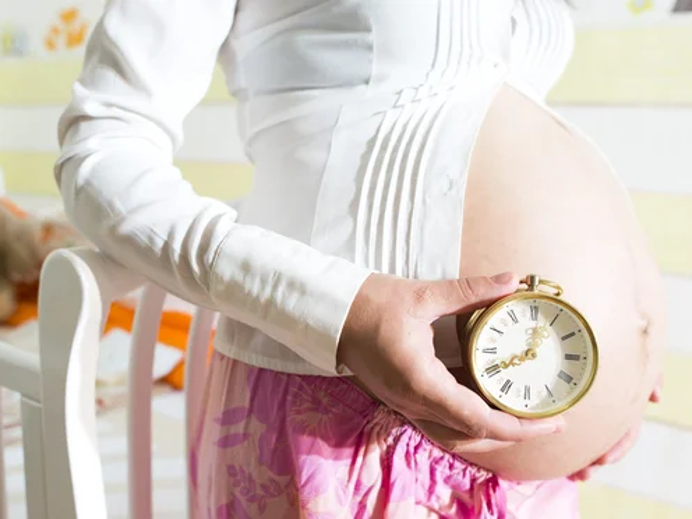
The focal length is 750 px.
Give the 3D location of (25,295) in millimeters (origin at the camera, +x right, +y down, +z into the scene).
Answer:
(-852, 95, 1990)

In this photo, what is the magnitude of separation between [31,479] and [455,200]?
0.45 metres

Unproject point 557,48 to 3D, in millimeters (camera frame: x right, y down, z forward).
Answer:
(220, -220, 779)

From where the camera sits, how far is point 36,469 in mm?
655

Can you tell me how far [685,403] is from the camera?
122 cm

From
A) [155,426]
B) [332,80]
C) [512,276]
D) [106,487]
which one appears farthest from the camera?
[155,426]

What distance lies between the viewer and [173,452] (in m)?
1.25

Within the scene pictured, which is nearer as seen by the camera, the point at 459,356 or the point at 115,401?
the point at 459,356

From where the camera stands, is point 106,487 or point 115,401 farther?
point 115,401

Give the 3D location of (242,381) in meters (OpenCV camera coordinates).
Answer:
(-0.08, 0.10, 0.60)

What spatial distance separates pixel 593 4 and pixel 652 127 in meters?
0.22

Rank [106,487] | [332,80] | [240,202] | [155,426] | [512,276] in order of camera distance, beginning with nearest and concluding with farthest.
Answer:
[512,276]
[332,80]
[240,202]
[106,487]
[155,426]

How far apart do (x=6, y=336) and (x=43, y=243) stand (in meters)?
0.28

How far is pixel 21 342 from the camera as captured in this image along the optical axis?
1.72 metres

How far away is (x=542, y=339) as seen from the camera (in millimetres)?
497

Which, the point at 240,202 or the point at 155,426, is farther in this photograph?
the point at 155,426

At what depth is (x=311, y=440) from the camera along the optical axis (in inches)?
21.6

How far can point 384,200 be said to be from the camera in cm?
54

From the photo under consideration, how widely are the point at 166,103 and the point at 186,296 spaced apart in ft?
0.45

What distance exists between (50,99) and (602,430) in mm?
2067

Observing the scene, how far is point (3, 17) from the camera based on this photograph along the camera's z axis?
7.54ft

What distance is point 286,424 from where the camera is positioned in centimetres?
56

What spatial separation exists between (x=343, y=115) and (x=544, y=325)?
22 cm
